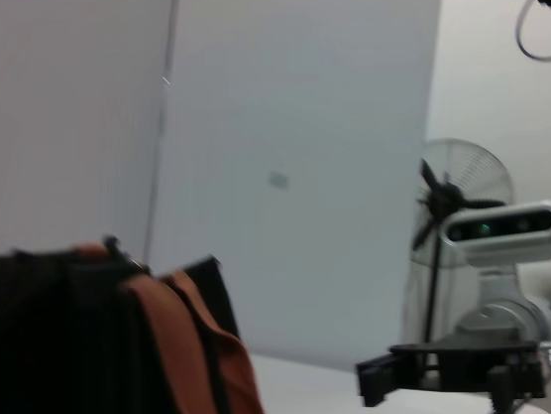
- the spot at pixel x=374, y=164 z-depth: 858 mm.
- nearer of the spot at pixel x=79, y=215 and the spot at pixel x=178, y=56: The spot at pixel x=79, y=215.
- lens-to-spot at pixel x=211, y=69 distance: 898 mm.
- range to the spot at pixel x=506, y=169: 2124 mm.
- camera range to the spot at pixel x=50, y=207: 697 mm.
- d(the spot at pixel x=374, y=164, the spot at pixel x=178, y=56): 333 mm.
